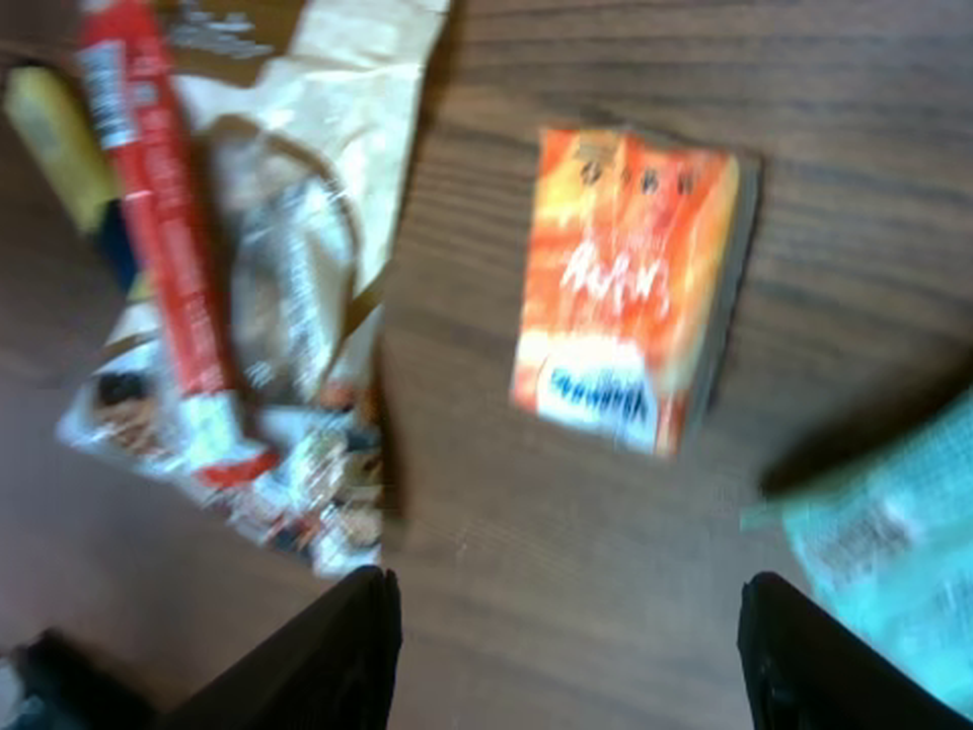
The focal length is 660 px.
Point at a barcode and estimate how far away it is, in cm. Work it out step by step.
Pixel: (104, 53)
Edge pixels: (100, 43), (116, 146)
Size in pixels = sqrt((116 - 100)^2 + (146 - 43)^2) = 104 px
Real size: about 3.2 cm
Depth = focal length * real size / size in pixels = 660 * 3.2 / 104 = 20.3 cm
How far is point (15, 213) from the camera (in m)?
0.324
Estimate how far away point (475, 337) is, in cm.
21.6
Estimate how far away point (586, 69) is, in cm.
17.7
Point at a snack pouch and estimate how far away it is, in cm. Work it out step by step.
Pixel: (645, 203)
Edge pixels: (597, 433), (653, 142)
Size in pixels = sqrt((653 - 597)^2 + (433 - 142)^2) = 296 px
Real size: about 7.3 cm
Depth = focal length * real size / size in pixels = 660 * 7.3 / 296 = 16.3 cm
